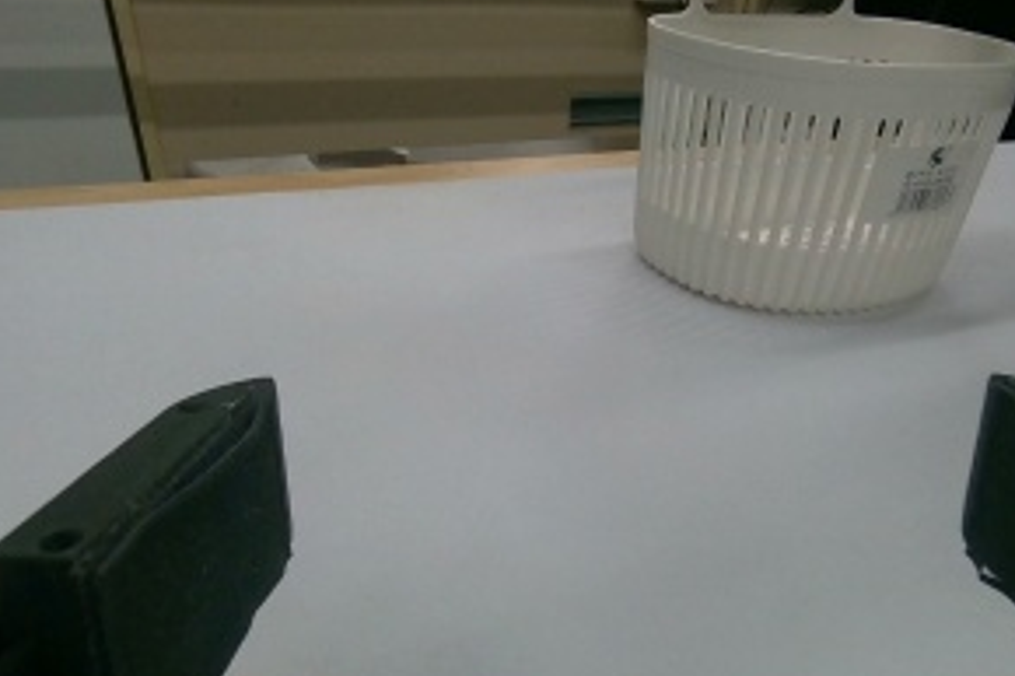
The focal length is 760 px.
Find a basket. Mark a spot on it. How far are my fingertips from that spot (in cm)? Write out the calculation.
Where the fingertips would meet: pixel (608, 414), depth: about 11.4 cm
Basket: pixel (824, 155), depth: about 27.6 cm
Ahead = object depth - fingertip depth = 27.6 - 11.4 = 16.2 cm
Right of the fingertips: about 9.2 cm
Down from the fingertips: about -8.3 cm
Total distance = sqrt(ahead^2 + right^2 + down^2) = sqrt(16.2^2 + 9.2^2 + (-8.3)^2) = 20.4 cm
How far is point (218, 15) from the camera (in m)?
1.227
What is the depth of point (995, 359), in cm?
29.6
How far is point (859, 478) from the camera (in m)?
0.230
